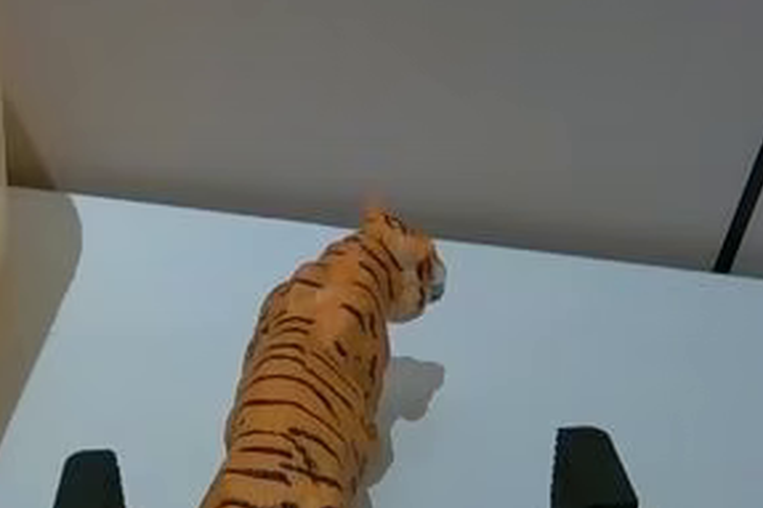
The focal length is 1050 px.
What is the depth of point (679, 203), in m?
0.290
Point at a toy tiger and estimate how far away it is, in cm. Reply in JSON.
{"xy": [301, 424], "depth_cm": 16.9}
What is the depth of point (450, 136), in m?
0.286
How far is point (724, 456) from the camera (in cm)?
24.3
